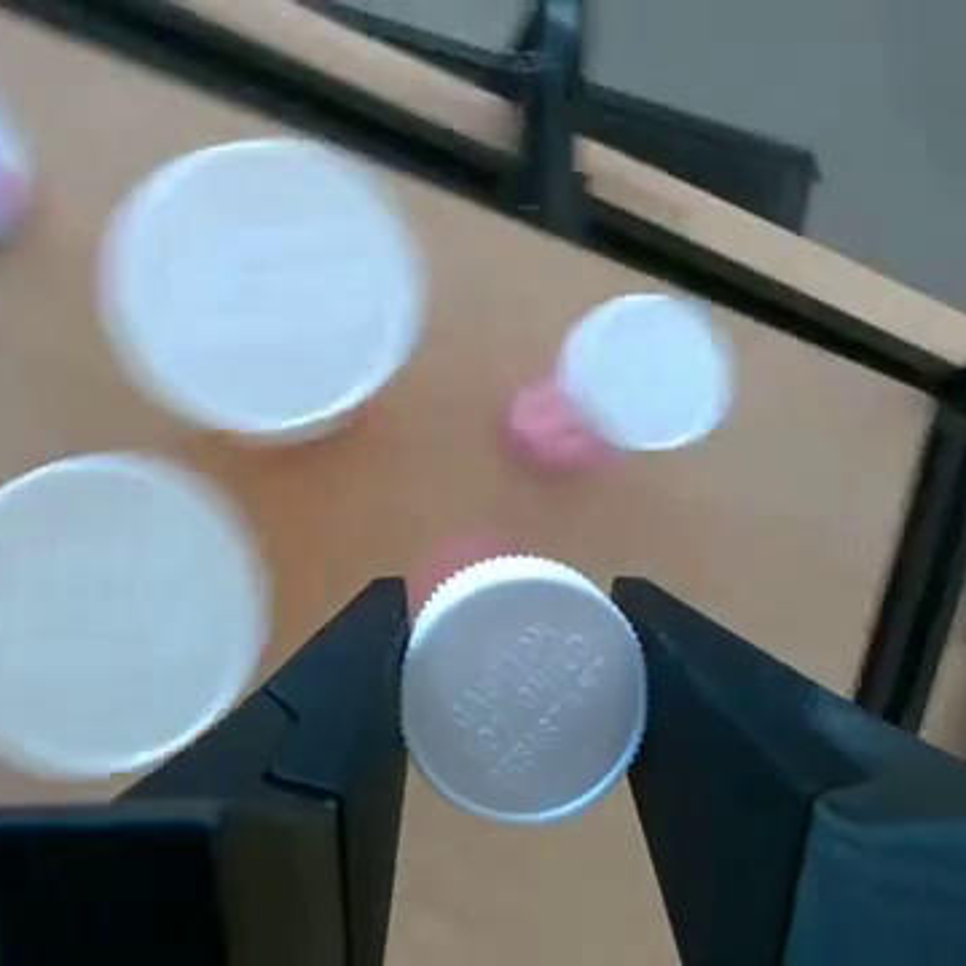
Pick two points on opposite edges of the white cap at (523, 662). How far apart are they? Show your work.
Actual span ≈ 2.8 cm
Endpoints: (523, 559), (523, 822)
Apparent span = 822 − 559 = 263 px
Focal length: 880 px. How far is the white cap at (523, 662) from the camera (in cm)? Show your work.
Distance from the camera = focal length × actual span ÷ apparent span = 880 × 2.8 ÷ 263 = 9.4 cm
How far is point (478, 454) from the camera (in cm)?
20.1
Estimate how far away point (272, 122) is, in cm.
19.9
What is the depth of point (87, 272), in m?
0.190
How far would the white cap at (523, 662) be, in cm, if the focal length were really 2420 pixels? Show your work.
Distance from the camera = focal length × actual span ÷ apparent span = 2420 × 2.8 ÷ 263 = 25.8 cm
